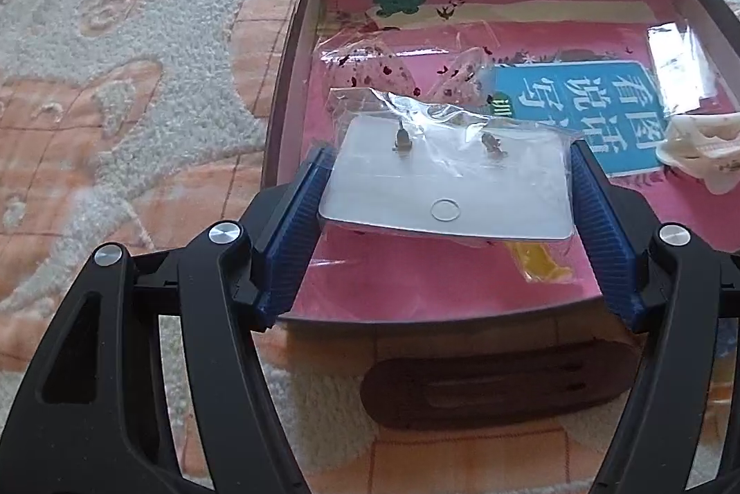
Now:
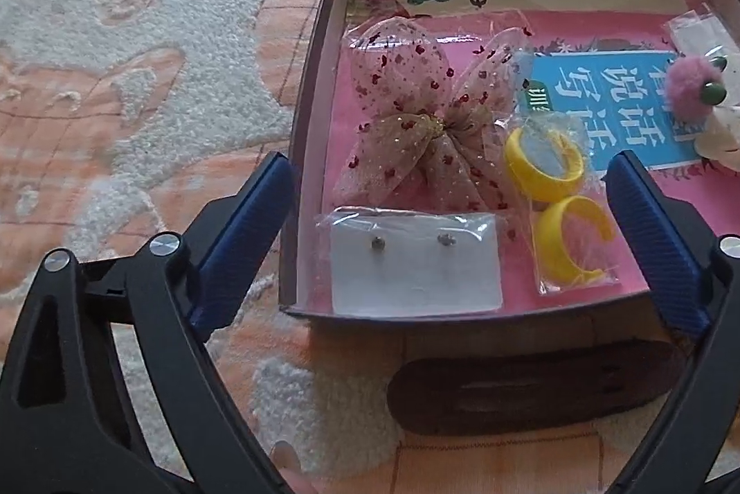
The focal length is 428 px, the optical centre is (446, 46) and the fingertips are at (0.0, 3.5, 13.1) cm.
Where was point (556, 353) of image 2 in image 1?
[521, 353]
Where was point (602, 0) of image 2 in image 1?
[568, 10]
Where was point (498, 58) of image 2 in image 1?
[462, 76]
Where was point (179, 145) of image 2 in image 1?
[159, 156]
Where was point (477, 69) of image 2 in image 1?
[443, 88]
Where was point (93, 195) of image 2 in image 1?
[79, 205]
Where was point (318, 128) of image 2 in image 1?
[290, 139]
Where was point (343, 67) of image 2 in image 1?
[314, 79]
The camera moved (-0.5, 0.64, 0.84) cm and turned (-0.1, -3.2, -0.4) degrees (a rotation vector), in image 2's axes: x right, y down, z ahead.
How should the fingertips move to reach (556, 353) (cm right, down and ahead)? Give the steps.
Match in image 1: (521, 353)
Lens distortion: too large to triangulate
Depth by eye ≈ 13.0 cm
Right of the camera ≈ 4.2 cm
Down from the camera ≈ 11.9 cm
Offset = (right, down, depth) - fingertips = (4.2, 11.9, 13.0) - (0.0, 3.5, 13.1) = (4.2, 8.4, -0.1) cm
Between the fingers? no
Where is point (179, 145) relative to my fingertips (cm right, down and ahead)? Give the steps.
Match in image 1: (159, 156)
Lens distortion: too large to triangulate
Depth by eye ≈ 18.8 cm
Right of the camera ≈ -14.0 cm
Down from the camera ≈ 5.2 cm
Offset = (right, down, depth) - fingertips = (-14.0, 5.2, 18.8) - (0.0, 3.5, 13.1) = (-14.0, 1.7, 5.7) cm
Between the fingers? no
